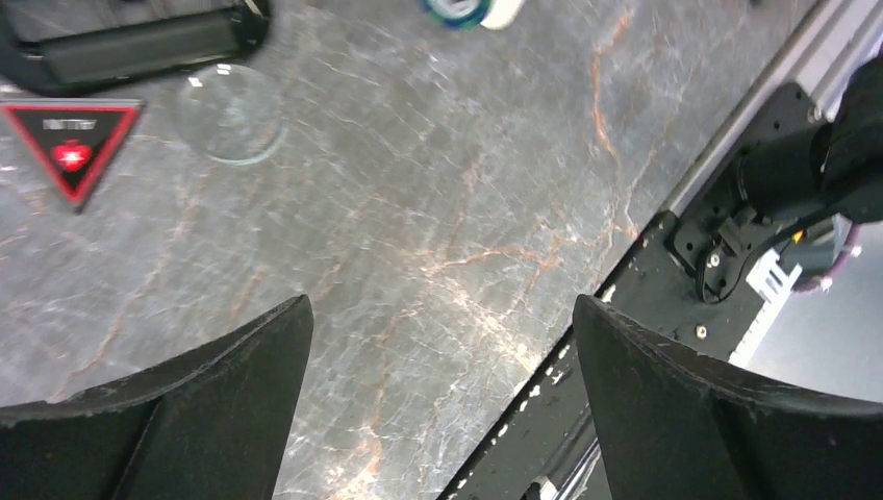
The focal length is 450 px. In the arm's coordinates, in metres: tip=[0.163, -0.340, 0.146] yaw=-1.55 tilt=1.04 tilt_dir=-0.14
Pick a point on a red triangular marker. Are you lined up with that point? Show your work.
Red triangular marker: pixel (71, 147)
Where the gripper would land if lowered straight down: (387, 310)
Gap right in the picture ≈ -0.169 m
Gap up in the picture ≈ 0.086 m
Picture right, in the arm's axes = (cos(yaw), sin(yaw)) = (cos(-1.55), sin(-1.55)) = (0.021, -1.000)
Picture up, in the arm's axes = (-sin(yaw), cos(yaw)) = (1.000, 0.021)
Move = gap right * picture right + gap up * picture up = -0.169 * (0.021, -1.000) + 0.086 * (1.000, 0.021) = (0.082, 0.171) m
New position = tip + move = (0.163, -0.340) + (0.082, 0.171) = (0.245, -0.169) m
Length of the move = sqrt(0.082^2 + 0.171^2) = 0.190 m
Lined up (within 0.02 m)? 0.190 >= 0.02, so no
